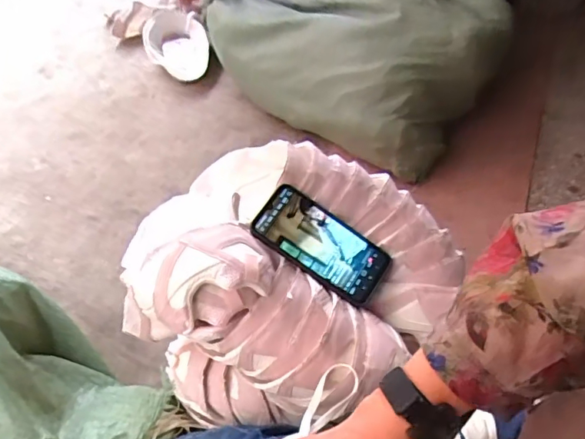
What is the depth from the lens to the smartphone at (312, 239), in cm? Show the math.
Edge pixels: (264, 204), (378, 286)
Real span across the view ~ 16.7 cm
Span in the image = sqrt((378 - 264)**2 + (286 - 204)**2) = 140 px
Focal length ~ 490 px
Distance = focal length * real span / span in the image = 490 * 16.7 / 140 = 58.5 cm
